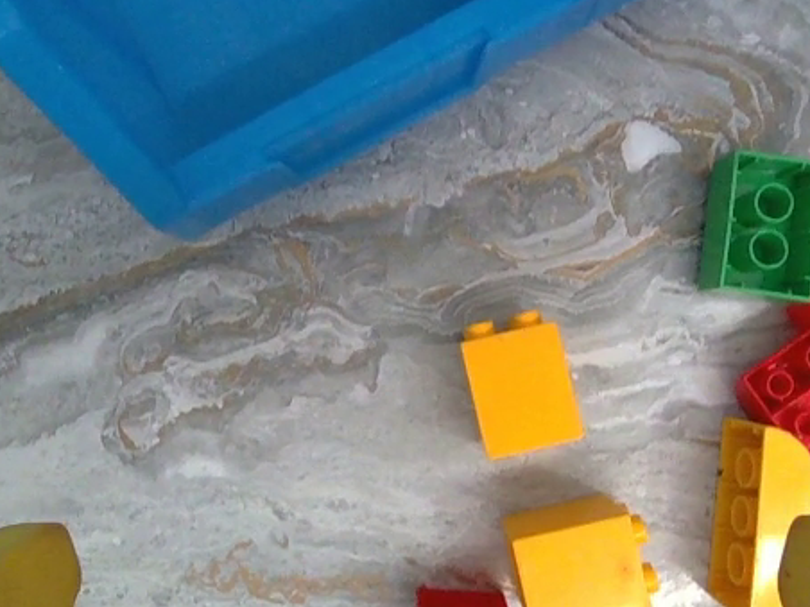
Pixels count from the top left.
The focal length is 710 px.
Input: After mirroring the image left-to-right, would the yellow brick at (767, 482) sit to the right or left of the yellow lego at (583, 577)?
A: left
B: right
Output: A: left
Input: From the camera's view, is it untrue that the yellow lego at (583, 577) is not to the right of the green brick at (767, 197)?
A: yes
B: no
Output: B: no
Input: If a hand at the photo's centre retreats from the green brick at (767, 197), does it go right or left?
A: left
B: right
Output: A: left
